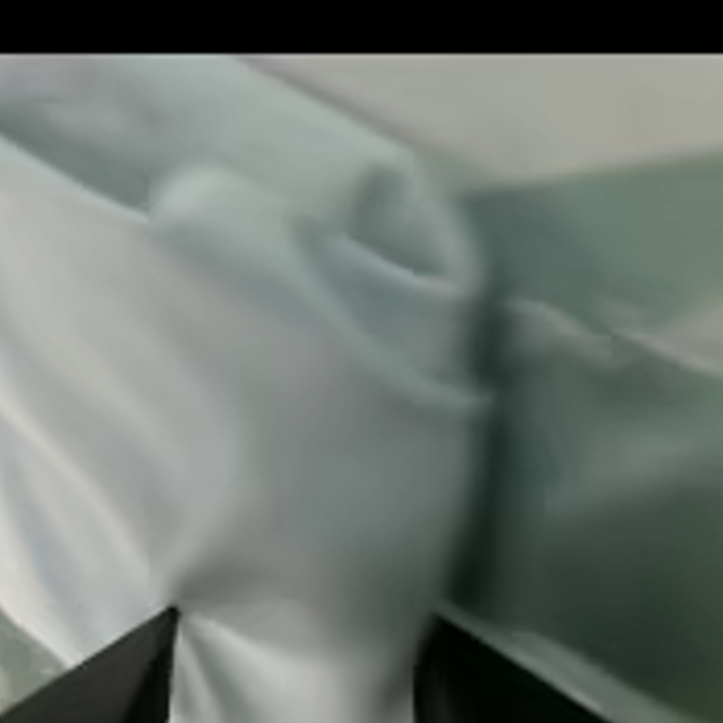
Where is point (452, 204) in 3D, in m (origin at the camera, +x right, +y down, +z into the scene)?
(0.012, -0.020, 0.128)

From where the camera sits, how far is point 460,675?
0.509 ft

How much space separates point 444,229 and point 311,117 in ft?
0.089

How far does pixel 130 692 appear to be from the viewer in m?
0.148

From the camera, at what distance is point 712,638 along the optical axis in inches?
4.95

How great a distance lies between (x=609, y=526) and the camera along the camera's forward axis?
0.428 ft

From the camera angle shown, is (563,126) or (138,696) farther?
(138,696)

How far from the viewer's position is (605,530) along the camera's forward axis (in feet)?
0.431

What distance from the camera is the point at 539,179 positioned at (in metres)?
0.118

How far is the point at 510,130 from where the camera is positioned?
4.61 inches

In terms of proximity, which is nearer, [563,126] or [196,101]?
[563,126]

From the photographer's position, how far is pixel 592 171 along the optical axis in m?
0.112

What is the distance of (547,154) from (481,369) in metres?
0.033

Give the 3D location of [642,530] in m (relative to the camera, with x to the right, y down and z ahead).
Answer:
(0.037, 0.023, 0.127)

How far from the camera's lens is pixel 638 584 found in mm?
131

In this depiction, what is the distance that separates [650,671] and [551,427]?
0.038 meters

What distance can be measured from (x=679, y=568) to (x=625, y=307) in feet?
0.118

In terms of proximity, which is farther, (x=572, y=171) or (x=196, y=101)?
(x=196, y=101)

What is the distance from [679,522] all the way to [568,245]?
3.8 cm

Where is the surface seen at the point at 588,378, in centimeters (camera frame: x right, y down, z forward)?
(2.9, 0.2, 12.4)
